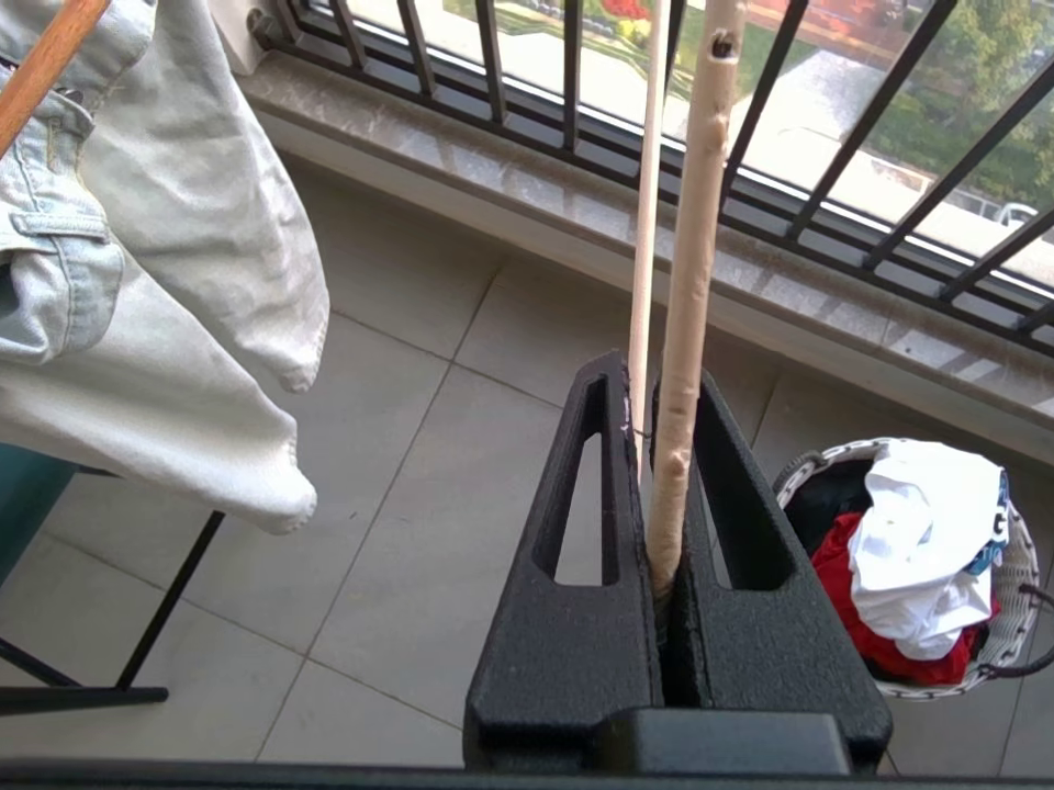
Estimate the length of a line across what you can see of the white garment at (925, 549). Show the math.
Actual span ≈ 29.4 cm
Edge pixels: (903, 654), (948, 446)
Span in the image = √((948 − 903)² + (654 − 446)²) = 213 px
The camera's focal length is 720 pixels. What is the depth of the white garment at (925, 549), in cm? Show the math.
Depth = focal length × actual span / span in the image = 720 × 29.4 / 213 = 99.4 cm
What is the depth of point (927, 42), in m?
0.766
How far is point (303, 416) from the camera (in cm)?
137.4
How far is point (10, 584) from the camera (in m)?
1.294
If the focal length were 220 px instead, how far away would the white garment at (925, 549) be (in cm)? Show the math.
Depth = focal length × actual span / span in the image = 220 × 29.4 / 213 = 30.4 cm
